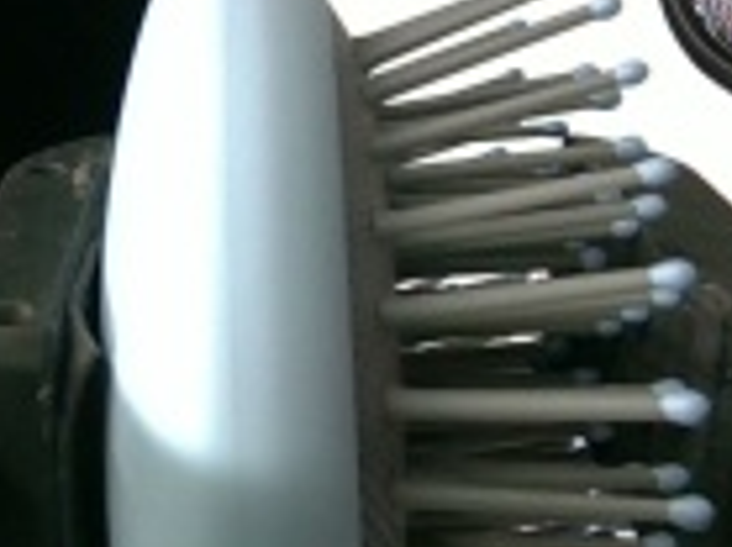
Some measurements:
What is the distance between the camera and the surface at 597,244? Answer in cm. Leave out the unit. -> 9.0
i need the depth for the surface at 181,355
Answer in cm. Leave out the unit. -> 6.9
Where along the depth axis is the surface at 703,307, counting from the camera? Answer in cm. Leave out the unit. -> 8.1
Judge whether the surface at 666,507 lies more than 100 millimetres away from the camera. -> no
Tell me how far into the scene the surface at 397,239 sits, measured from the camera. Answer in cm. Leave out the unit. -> 8.7
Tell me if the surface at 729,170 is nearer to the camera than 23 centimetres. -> no
